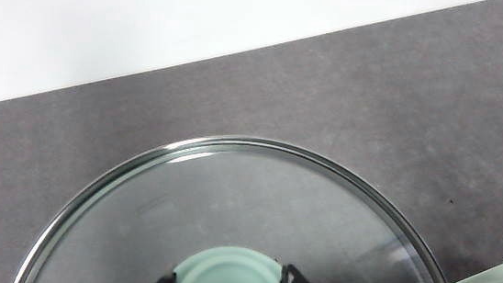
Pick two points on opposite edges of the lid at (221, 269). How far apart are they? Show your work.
Physical size ~ 15.0 cm
Endpoints: (19, 271), (437, 267)
Apparent size = sqrt((437 - 19)**2 + (271 - 267)**2) = 418 px
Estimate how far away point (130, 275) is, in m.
0.366
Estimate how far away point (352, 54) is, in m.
0.591
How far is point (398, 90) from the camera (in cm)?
56.3
